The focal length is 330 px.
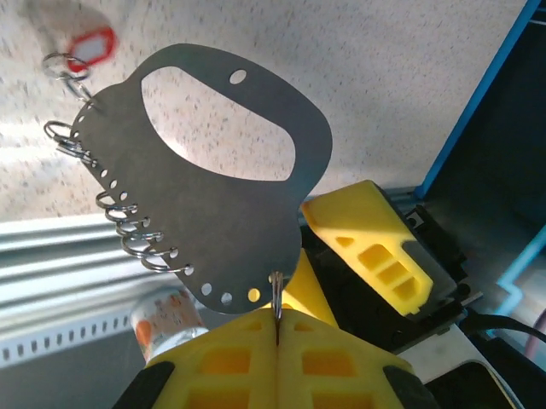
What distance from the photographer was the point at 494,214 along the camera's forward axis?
2.047 feet

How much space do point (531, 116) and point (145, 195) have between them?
675mm

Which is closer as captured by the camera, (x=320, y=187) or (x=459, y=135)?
(x=320, y=187)

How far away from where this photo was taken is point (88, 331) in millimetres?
367

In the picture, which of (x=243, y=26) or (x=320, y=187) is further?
(x=320, y=187)

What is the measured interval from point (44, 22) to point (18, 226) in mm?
156

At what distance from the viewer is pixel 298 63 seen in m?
0.33

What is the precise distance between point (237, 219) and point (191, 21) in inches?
7.50

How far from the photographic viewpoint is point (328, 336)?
0.07 meters

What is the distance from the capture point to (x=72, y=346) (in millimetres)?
367

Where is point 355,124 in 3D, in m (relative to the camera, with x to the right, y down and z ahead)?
(0.108, -0.104, 0.434)

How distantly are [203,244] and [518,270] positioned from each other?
0.67m

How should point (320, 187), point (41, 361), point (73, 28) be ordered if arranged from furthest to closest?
point (320, 187)
point (41, 361)
point (73, 28)

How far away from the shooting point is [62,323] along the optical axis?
13.39 inches

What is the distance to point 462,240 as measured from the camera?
0.67m

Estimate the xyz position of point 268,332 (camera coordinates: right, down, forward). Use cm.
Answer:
(-0.1, 2.9, 7.4)

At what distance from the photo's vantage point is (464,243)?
66.6 centimetres
